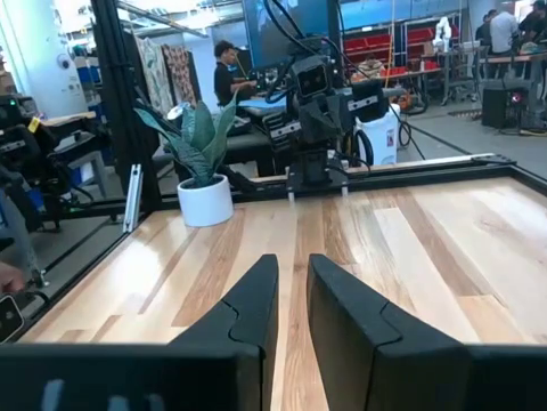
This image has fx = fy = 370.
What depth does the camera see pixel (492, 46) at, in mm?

4329 mm

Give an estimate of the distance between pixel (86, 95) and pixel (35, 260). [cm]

204.3 cm

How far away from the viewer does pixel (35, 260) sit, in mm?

2415 mm

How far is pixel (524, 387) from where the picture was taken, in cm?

3.6 cm

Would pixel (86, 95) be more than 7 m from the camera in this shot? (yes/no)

no

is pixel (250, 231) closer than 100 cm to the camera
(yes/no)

yes

